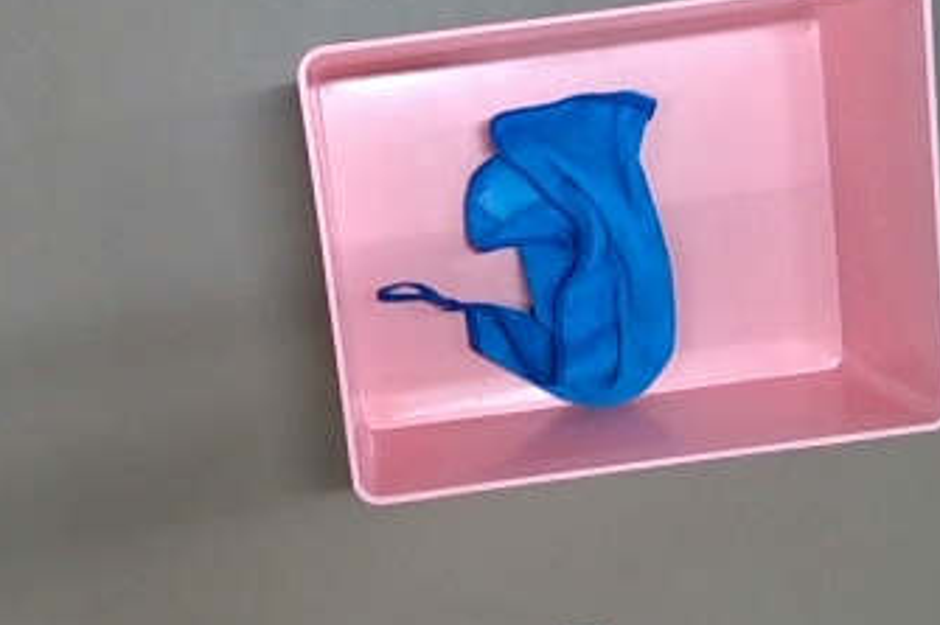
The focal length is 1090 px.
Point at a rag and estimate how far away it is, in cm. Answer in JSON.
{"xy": [585, 256], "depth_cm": 62.9}
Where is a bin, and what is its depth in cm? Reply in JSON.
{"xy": [806, 144], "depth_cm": 64.6}
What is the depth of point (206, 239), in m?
0.657
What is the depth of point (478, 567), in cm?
68.4
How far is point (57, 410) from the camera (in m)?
0.672
